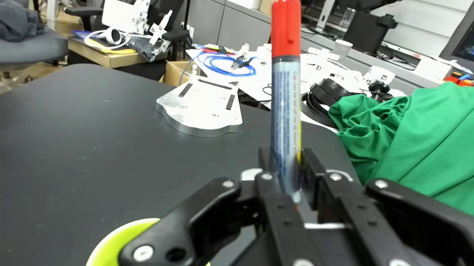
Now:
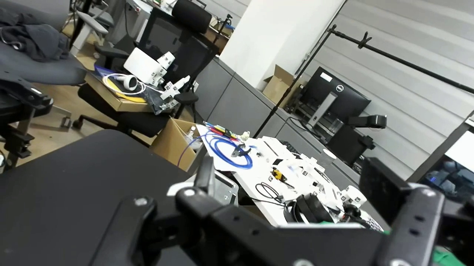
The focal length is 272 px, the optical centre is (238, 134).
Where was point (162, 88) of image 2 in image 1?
[149, 33]
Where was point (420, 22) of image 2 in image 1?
out of view
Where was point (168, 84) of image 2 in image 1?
[153, 26]
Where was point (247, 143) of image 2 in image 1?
[248, 55]
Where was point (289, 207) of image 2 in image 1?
[305, 101]
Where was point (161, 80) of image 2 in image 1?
[146, 26]
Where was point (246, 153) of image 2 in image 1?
[247, 63]
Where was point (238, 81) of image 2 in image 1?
[231, 8]
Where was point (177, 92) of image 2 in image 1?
[164, 31]
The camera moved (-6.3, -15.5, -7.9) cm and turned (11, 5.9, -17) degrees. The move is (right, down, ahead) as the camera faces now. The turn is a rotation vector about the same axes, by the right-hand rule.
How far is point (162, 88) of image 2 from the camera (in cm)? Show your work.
Match in image 1: (149, 33)
Lens distortion: small
With the camera's turn undone = (149, 33) rotated by (-11, -5.9, 17) degrees = (149, 62)
Disparity in y = 62 − 88 = -26 px
Pixels from centre = 62 − 134 = -72 px
Depth = (focal length × move down − pixels from centre × move ahead) ÷ disparity = (272 × (-15.5) − (-72) × (-7.9)) ÷ (-26) = (-4216 − 568.8) ÷ (-26) = -4784.8 ÷ (-26) = 184.0 cm
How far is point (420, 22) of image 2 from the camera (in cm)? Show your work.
Match in image 1: out of view, so can't triangulate
Estimated depth ≈ 221.8 cm
